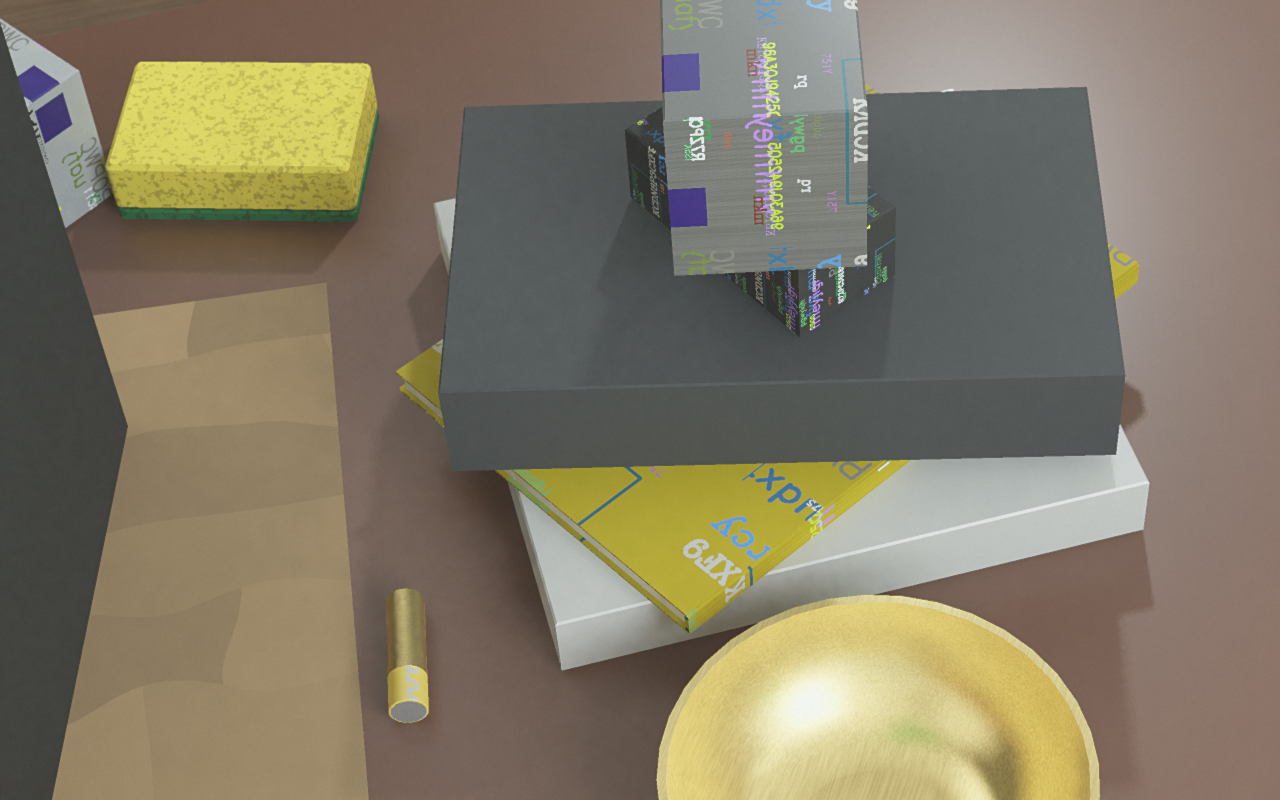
**Quick question, how long is the sponge near (244, 141)? Answer in a sentence.**
My estimate is 0.108 m.

**What is the depth value of the sponge near (244, 141)? Tell me briefly.**
1.117 m, roughly.

